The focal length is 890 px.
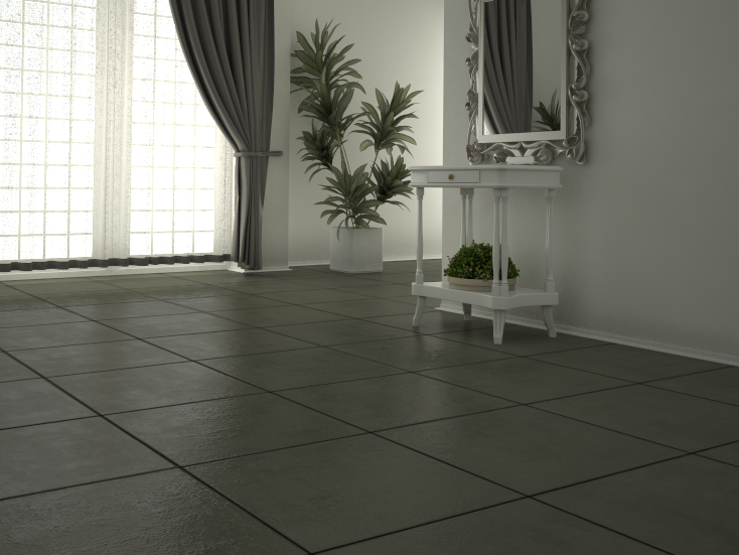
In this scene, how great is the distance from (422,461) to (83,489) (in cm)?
84

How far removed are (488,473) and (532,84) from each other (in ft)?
8.58

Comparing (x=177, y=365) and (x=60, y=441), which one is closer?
(x=60, y=441)

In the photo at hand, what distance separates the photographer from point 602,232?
4.19m

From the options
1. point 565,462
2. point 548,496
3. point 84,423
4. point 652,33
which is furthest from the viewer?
point 652,33

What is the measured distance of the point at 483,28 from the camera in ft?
15.2

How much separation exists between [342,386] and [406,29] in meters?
5.70

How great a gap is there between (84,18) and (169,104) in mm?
873

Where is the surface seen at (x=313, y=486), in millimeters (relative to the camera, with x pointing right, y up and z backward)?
(-133, -485, -2163)

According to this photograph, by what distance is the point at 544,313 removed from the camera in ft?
14.0

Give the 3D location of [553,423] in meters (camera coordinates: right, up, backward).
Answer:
(0.55, -0.43, -2.75)

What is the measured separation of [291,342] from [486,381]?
41.3 inches

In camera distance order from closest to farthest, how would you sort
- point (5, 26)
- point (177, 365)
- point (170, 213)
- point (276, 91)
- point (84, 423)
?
point (84, 423)
point (177, 365)
point (5, 26)
point (170, 213)
point (276, 91)

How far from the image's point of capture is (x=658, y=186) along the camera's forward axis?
154 inches

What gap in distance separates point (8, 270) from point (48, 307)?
1.15m

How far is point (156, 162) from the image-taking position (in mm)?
6533

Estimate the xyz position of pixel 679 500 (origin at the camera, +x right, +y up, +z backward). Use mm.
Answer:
(702, -499, -2121)

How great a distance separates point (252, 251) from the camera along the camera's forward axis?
22.0 feet

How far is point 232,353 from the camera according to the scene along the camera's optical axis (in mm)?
3764

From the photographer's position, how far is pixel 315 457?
2377 mm

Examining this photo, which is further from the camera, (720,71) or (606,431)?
(720,71)

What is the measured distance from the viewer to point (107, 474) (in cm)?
221

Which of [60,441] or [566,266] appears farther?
[566,266]
